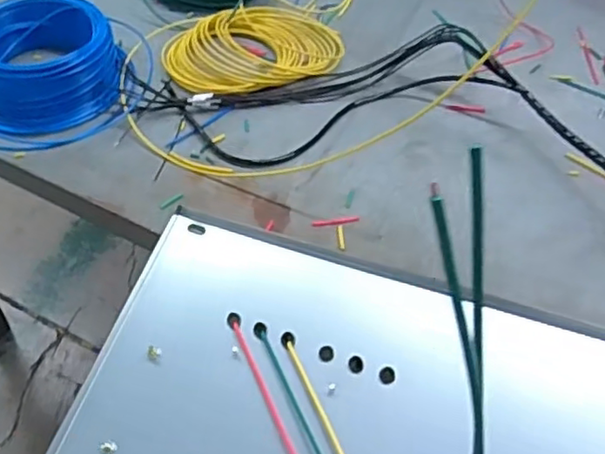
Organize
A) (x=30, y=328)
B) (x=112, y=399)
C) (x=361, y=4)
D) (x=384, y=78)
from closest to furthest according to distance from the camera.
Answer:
(x=112, y=399), (x=384, y=78), (x=361, y=4), (x=30, y=328)

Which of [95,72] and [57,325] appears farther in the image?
[57,325]

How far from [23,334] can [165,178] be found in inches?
28.96

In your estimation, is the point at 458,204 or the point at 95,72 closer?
the point at 458,204

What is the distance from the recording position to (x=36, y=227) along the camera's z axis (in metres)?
1.363

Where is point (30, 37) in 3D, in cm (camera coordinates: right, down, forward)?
(-35.1, -24.4, 74.1)

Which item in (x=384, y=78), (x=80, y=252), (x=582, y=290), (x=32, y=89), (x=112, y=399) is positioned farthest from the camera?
(x=80, y=252)

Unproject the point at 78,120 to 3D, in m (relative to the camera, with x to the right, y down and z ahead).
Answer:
(-0.268, -0.127, 0.704)

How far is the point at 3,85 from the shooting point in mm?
668

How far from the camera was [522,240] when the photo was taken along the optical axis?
0.618 m

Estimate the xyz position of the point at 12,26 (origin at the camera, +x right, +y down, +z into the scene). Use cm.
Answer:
(-36.4, -25.1, 71.5)

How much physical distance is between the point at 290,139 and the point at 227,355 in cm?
27.5

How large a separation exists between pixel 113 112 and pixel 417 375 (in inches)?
17.21

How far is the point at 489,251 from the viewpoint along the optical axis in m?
0.609

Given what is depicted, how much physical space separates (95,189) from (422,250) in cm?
33.5

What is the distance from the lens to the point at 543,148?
71.7cm

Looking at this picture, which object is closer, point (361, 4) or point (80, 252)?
point (361, 4)

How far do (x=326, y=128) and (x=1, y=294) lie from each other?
867 millimetres

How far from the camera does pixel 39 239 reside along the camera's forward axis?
1348 millimetres

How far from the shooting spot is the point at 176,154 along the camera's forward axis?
666 mm

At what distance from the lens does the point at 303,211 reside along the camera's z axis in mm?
637

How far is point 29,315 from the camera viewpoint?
1.220m

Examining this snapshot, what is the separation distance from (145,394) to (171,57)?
0.428 meters
